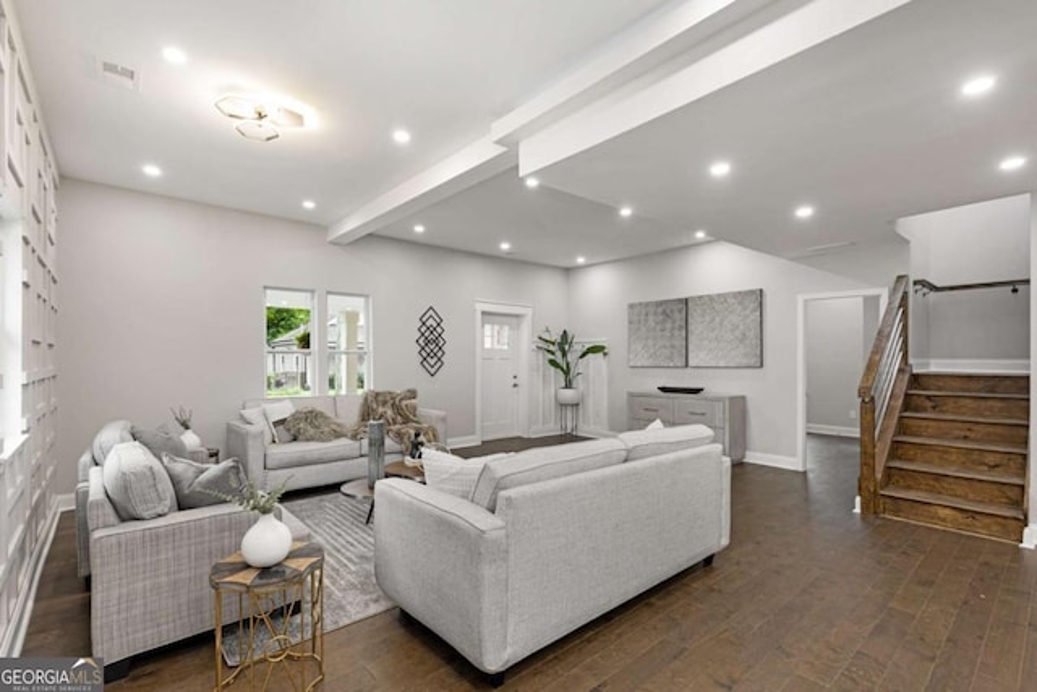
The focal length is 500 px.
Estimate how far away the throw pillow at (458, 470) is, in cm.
230.7
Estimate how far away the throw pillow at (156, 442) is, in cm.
329.9
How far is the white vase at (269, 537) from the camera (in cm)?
187.2
